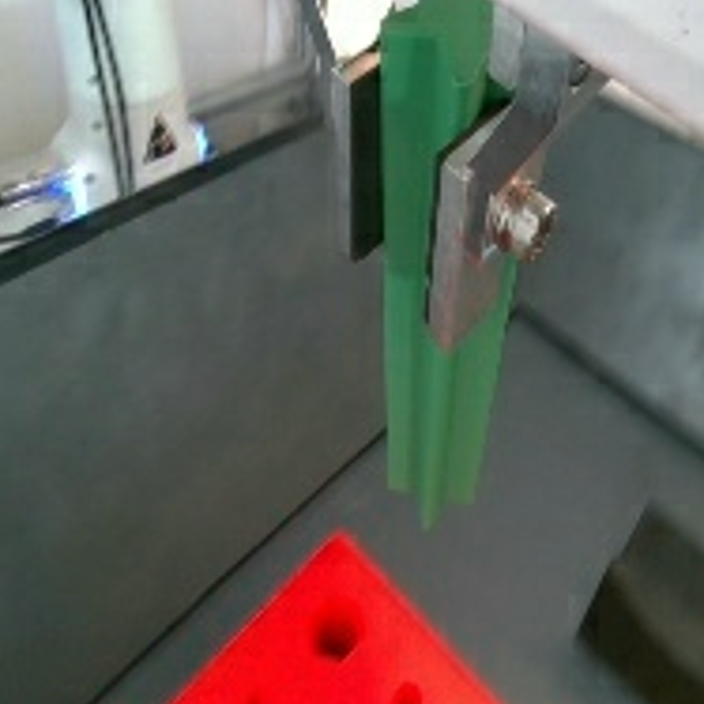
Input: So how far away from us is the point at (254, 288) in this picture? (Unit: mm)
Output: ~481 mm.
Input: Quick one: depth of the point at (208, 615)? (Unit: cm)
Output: ~43.2 cm.
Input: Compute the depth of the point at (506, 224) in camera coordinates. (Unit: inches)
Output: ~4.3 in.
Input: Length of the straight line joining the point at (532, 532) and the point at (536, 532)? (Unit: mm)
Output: ~3 mm.
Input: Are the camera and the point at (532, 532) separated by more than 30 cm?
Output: Yes.
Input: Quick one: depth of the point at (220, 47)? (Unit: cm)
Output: ~103.8 cm.
